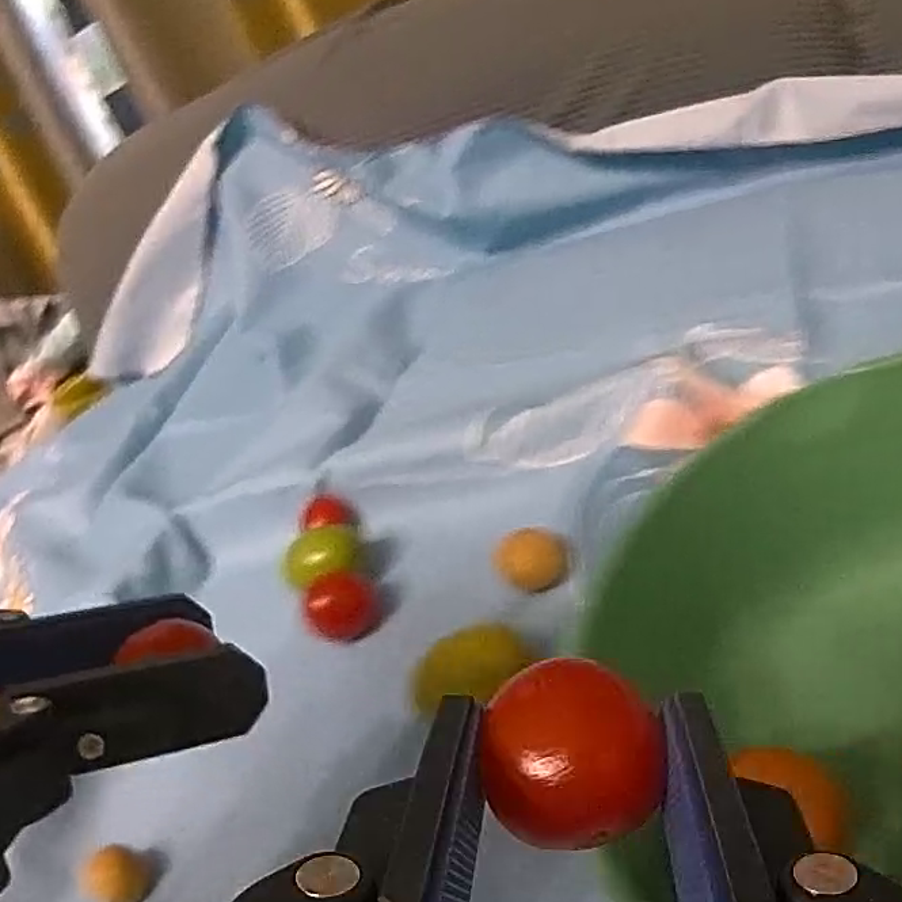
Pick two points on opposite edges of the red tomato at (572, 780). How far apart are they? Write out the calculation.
Physical size ~ 2.7 cm
Endpoints: (572, 658), (572, 849)
Apparent size = 849 - 658 = 191 px
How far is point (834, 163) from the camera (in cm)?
52.6
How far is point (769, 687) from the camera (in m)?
0.249
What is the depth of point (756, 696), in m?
0.248
